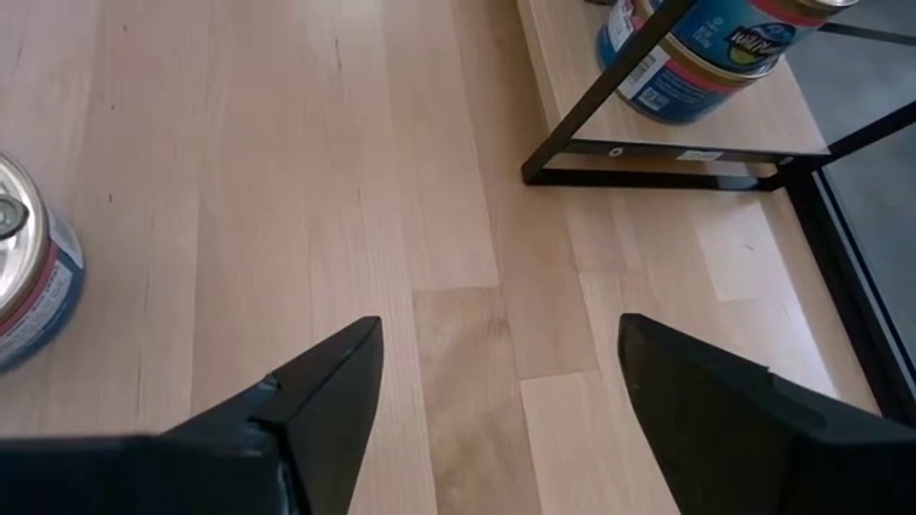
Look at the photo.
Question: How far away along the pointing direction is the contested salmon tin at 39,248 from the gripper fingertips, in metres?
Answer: 0.045 metres.

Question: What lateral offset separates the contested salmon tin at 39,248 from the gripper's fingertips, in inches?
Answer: Left by 5.7 inches.

